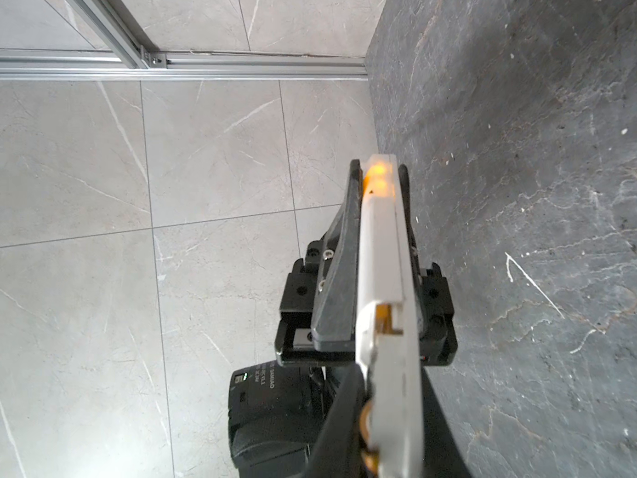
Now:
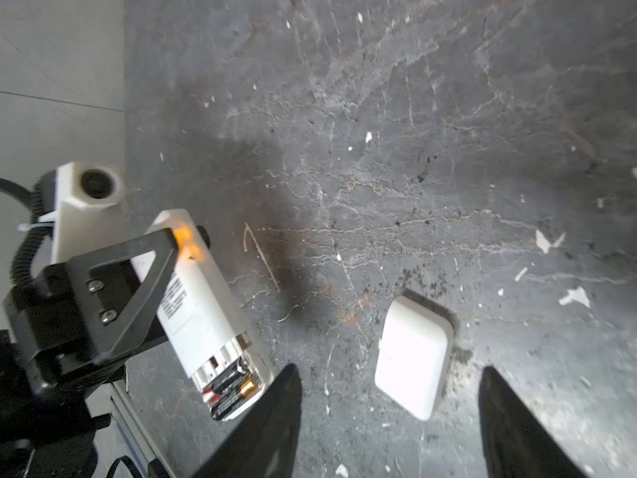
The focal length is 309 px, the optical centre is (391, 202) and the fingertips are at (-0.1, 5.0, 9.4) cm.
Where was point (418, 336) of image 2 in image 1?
out of view
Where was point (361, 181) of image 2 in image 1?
out of view
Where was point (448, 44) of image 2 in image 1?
out of view
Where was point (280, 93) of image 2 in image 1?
[517, 118]
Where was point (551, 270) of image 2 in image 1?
out of view
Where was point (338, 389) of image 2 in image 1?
out of view
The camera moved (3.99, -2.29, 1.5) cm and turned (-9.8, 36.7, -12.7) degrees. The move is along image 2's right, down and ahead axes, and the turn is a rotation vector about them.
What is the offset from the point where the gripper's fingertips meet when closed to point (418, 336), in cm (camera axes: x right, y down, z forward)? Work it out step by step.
Same point in image 1: out of view, so can't triangulate
Estimated depth ≈ 16.4 cm
Right of the camera ≈ 1.5 cm
Down from the camera ≈ 6.6 cm
Offset = (right, down, depth) − fingertips = (1.5, 6.6, 16.4) − (-0.1, 5.0, 9.4) = (1.6, 1.6, 7.0) cm
Between the fingers? no
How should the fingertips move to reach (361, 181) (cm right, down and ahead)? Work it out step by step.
Same point in image 1: out of view, so can't triangulate
Estimated depth ≈ 19.7 cm
Right of the camera = (x − centre x) × depth / focal length = (361 − 391) × 19.7 / 309 = -1.9 cm
Down from the camera = (y − centre y) × depth / focal length = (181 − 202) × 19.7 / 309 = -1.3 cm
Offset = (right, down, depth) − fingertips = (-1.9, -1.3, 19.7) − (-0.1, 5.0, 9.4) = (-1.8, -6.3, 10.3) cm
Between the fingers? no
